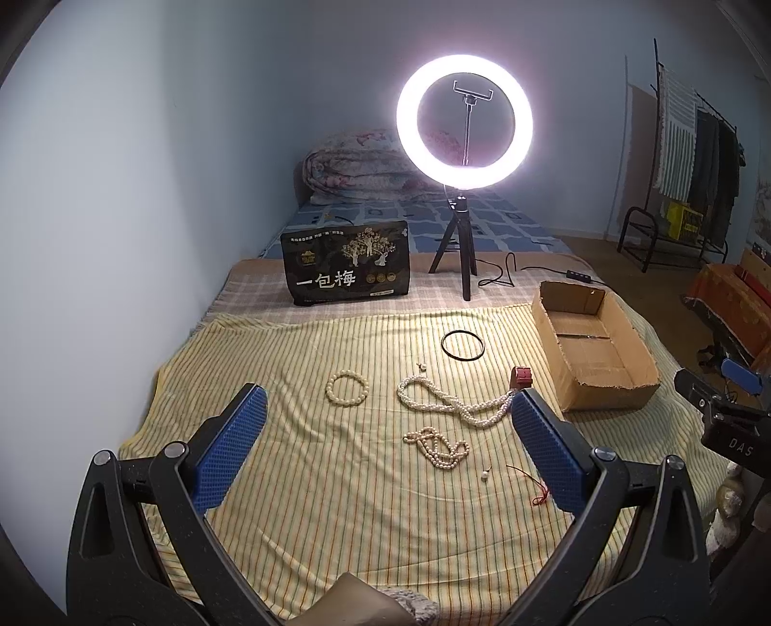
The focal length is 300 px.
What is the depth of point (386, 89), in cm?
129.0
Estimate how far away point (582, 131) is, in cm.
145.0
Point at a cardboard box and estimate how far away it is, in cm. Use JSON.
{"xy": [601, 364], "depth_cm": 39.6}
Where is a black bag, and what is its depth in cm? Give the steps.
Position in the image: (330, 264)
Opposite edges: (284, 269), (408, 256)
Span in the image = sqrt((408 - 284)^2 + (269 - 256)^2) = 125 px
True span: about 23.7 cm
Depth = focal length * true span / span in the image = 300 * 23.7 / 125 = 56.9 cm
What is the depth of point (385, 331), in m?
0.495
